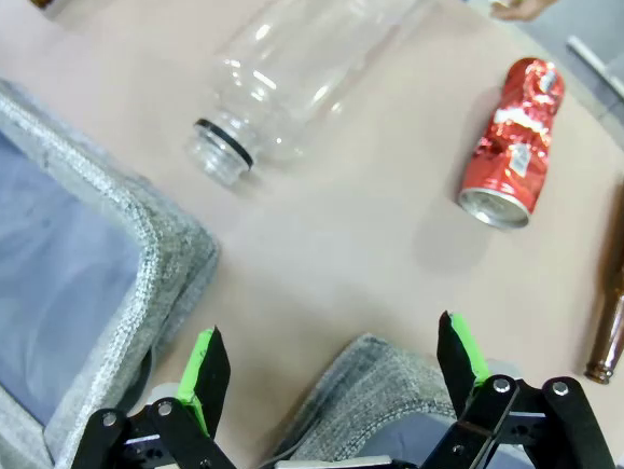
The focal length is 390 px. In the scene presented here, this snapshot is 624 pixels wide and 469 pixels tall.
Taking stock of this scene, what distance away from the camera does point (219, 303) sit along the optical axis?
0.243 m

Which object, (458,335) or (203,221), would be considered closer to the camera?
(458,335)

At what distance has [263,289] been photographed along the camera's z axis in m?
0.247

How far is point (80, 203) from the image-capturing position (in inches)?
9.28

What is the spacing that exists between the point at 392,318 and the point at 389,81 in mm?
170

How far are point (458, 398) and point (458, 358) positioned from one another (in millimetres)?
14

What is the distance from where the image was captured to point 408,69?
274 millimetres

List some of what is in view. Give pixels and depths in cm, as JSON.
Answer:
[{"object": "crumpled red can", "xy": [512, 141], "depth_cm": 23.2}]

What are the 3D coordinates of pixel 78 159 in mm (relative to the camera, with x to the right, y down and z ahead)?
(-93, -30, 135)

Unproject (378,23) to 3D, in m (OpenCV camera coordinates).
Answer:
(0.052, -0.167, 0.276)

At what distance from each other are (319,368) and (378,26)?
0.842 feet

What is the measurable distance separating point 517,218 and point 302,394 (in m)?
0.187

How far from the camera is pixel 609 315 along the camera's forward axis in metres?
0.248

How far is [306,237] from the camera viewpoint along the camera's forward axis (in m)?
0.253

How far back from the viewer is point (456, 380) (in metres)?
0.122

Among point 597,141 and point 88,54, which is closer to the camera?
point 88,54

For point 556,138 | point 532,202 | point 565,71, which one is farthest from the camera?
point 565,71

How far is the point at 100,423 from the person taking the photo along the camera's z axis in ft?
0.303
